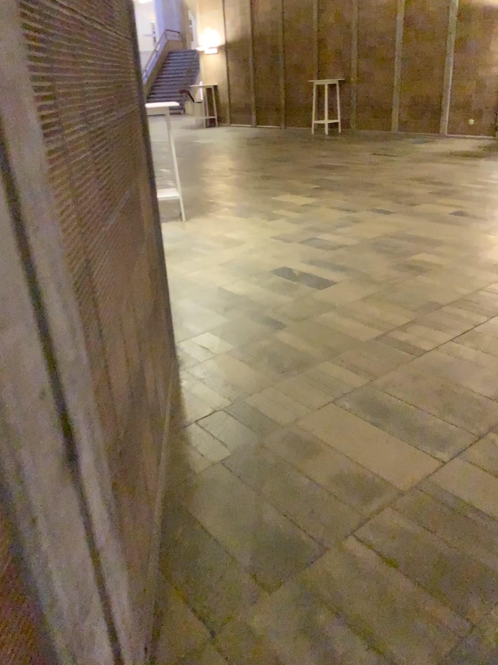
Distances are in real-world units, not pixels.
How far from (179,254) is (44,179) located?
12.9ft

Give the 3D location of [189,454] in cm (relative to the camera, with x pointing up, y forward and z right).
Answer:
(-54, 230, -24)

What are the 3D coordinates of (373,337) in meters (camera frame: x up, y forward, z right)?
(-0.07, 3.19, 0.73)

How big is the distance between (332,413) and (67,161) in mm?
1758

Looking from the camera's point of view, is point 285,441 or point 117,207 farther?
point 285,441

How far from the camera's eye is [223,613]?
5.23 ft

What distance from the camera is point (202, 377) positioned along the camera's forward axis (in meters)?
2.88

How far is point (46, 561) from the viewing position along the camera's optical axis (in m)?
0.87

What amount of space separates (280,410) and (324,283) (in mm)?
1659

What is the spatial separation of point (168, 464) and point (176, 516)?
1.01 feet

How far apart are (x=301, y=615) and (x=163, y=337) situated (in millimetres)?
1210

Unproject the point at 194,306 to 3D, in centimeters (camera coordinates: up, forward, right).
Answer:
(13, 373, -36)

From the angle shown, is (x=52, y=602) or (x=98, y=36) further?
(x=98, y=36)

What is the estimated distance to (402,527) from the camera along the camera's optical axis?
1867mm

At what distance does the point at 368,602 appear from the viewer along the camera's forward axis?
161 cm

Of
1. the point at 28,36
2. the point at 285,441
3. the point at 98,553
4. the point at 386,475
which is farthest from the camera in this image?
the point at 285,441

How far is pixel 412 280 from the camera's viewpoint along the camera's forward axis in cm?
398

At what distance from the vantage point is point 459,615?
155 centimetres

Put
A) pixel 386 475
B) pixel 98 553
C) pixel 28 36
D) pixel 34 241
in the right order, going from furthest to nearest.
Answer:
pixel 386 475 → pixel 98 553 → pixel 28 36 → pixel 34 241

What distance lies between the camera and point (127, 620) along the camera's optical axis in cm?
125

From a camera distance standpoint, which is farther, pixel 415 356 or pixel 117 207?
pixel 415 356

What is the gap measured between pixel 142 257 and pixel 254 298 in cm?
170

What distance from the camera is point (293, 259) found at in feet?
14.8
